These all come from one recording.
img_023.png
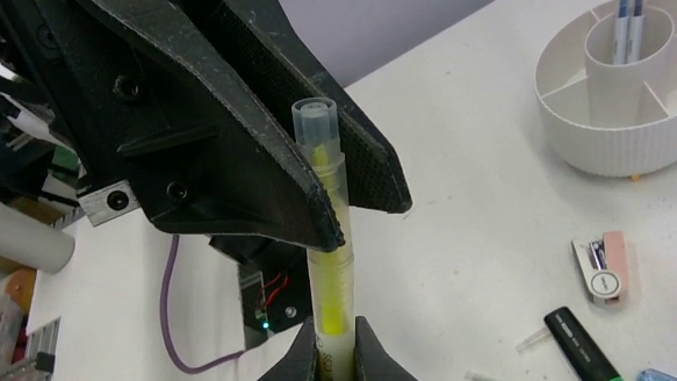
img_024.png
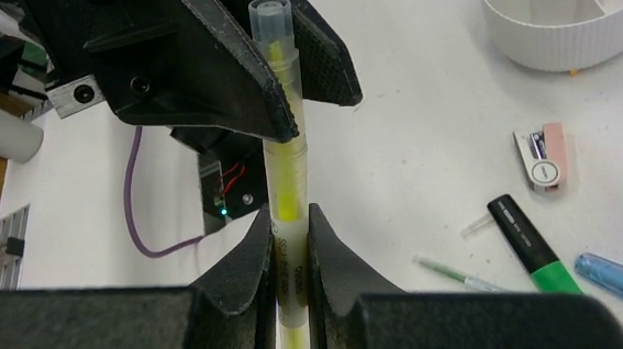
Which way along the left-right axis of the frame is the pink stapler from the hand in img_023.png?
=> Right
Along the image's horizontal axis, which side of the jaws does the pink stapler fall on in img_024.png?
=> Right
